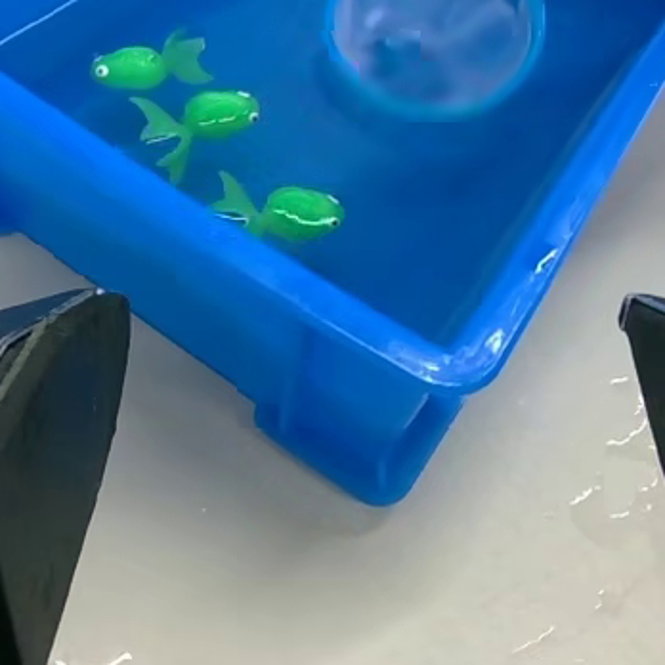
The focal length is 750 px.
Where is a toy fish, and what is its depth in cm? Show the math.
Location: (136, 65)
Endpoints: (92, 68), (198, 56)
Size in pixels = √((198 − 92)² + (68 − 56)²) = 107 px
Physical size ≈ 3.4 cm
Distance = focal length × physical size ÷ size in pixels = 750 × 3.4 ÷ 107 = 23.8 cm
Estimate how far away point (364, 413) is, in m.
0.172
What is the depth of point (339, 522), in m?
0.196
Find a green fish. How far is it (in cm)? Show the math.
Location: (297, 213)
Endpoints: (221, 200), (341, 224)
Size in pixels = √((341 − 221)² + (224 − 200)²) = 122 px
Physical size ≈ 3.7 cm
Distance = focal length × physical size ÷ size in pixels = 750 × 3.7 ÷ 122 = 22.7 cm
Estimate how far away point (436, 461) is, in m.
0.211
